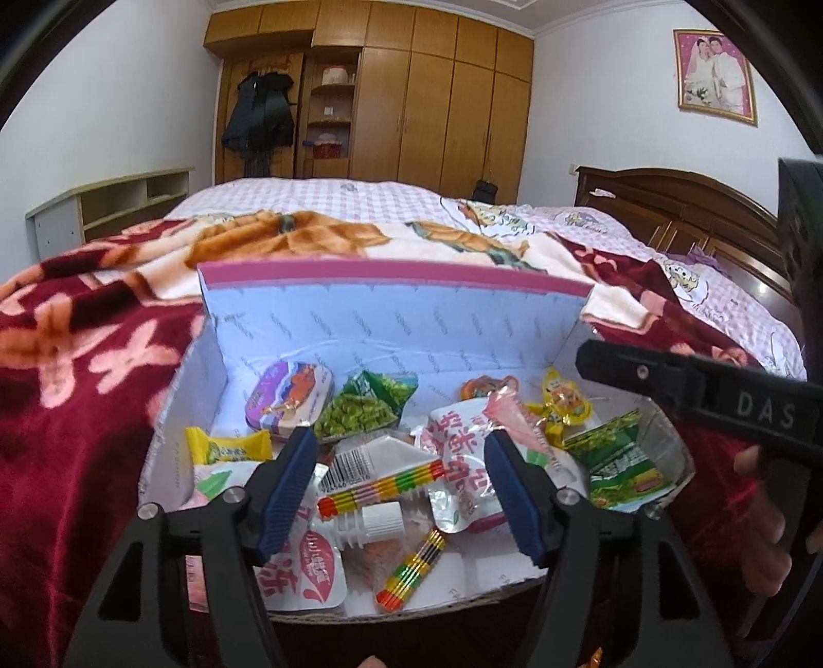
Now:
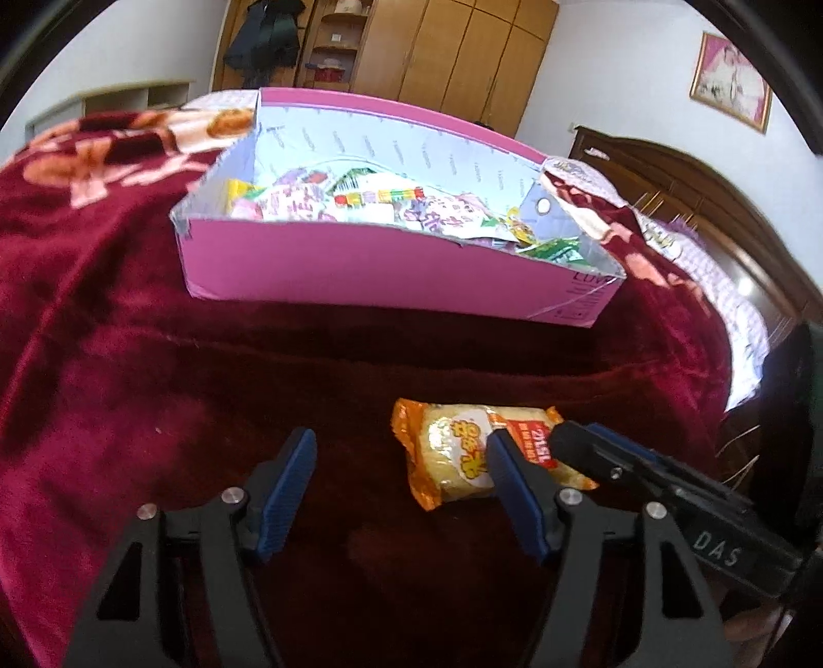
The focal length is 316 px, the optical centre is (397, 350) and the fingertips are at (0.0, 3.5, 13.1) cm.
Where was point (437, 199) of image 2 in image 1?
[462, 428]
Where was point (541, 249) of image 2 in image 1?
[595, 442]
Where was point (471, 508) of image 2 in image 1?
out of view
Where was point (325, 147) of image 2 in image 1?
[305, 332]
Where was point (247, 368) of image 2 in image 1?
out of view
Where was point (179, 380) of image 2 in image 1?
out of view
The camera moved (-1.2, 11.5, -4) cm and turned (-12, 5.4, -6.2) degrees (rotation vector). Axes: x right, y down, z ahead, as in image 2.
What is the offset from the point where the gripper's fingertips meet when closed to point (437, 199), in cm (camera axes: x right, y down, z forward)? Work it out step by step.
Same point in image 1: (462, 428)
Lens distortion: too large to triangulate
Depth ≈ 20.4 cm
Right of the camera ≈ 2.8 cm
Down from the camera ≈ -10.7 cm
Offset = (right, down, depth) - fingertips = (2.8, -10.7, 20.4) - (0.0, 3.5, 13.1) = (2.8, -14.2, 7.3) cm
Between the fingers? no
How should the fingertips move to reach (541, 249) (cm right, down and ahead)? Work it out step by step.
Same point in image 1: (595, 442)
Lens distortion: too large to triangulate
Depth ≈ 22.2 cm
Right of the camera ≈ 11.3 cm
Down from the camera ≈ -8.0 cm
Offset = (right, down, depth) - fingertips = (11.3, -8.0, 22.2) - (0.0, 3.5, 13.1) = (11.3, -11.5, 9.1) cm
Between the fingers? no
